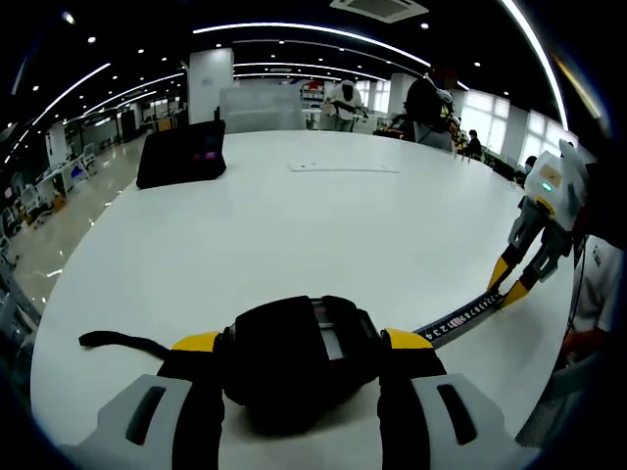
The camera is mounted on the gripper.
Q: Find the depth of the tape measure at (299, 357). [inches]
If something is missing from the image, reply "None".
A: 2.6 inches
